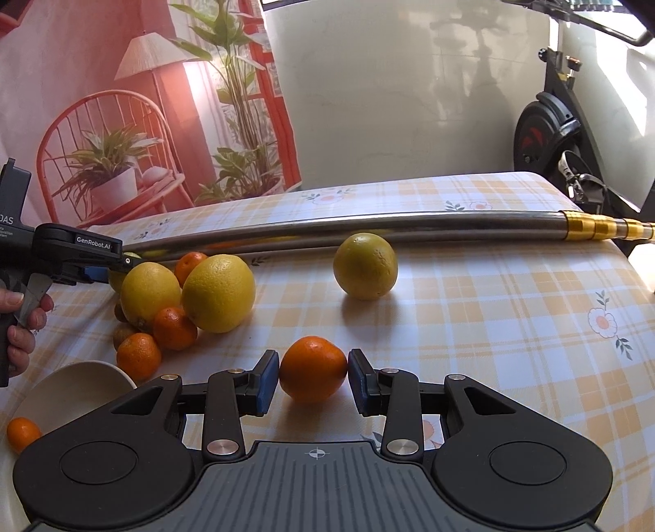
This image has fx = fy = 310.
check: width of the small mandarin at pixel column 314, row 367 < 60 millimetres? Yes
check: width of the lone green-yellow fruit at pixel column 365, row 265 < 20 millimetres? No
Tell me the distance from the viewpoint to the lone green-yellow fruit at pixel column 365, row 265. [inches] About 8.0 inches
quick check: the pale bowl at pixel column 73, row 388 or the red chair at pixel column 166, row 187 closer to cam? The pale bowl
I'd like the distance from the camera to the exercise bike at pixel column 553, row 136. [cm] About 64.9 centimetres
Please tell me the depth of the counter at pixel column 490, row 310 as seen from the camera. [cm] About 19.2 centimetres
